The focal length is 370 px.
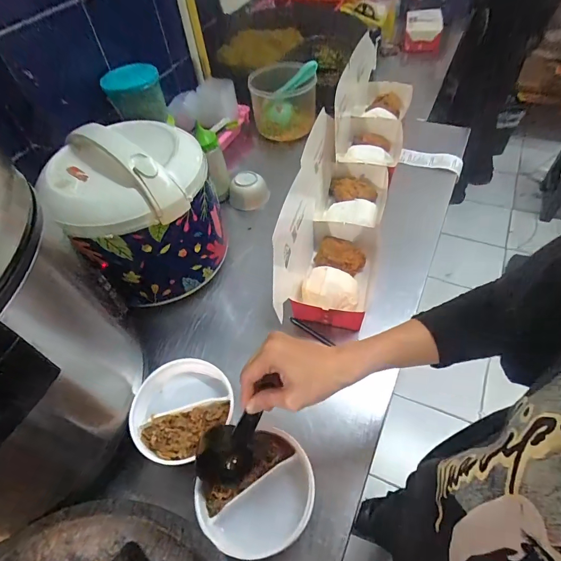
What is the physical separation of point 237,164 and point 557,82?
1958mm

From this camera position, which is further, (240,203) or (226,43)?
(226,43)

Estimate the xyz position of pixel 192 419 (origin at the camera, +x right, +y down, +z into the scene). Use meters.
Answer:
(-0.112, 0.177, 0.475)

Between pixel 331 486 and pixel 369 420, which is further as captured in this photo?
pixel 369 420

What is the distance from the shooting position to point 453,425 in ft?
4.248

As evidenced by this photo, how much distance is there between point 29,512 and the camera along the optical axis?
398 millimetres

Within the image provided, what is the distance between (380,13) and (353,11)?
4.26 inches

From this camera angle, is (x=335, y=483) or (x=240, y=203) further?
(x=240, y=203)

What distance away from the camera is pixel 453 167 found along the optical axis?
32.51 inches

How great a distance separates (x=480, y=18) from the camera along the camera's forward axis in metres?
1.331

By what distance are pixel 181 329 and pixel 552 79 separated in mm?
2264

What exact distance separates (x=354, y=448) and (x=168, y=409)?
0.249 m

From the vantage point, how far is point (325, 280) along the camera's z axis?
59.5 cm

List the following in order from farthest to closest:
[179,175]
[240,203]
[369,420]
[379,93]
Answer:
[379,93], [240,203], [179,175], [369,420]

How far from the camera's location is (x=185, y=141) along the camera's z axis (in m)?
0.581

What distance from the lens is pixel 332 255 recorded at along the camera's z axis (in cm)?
65.0

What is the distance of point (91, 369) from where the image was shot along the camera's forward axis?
18.15 inches

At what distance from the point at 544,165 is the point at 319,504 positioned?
2342mm

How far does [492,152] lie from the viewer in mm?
2169

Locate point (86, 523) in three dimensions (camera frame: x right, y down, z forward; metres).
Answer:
(-0.204, 0.255, 0.392)

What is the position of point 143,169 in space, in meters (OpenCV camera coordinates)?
(-0.179, -0.145, 0.488)

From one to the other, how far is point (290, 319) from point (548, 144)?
2297 mm

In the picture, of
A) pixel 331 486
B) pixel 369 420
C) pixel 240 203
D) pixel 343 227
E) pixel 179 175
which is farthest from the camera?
pixel 240 203
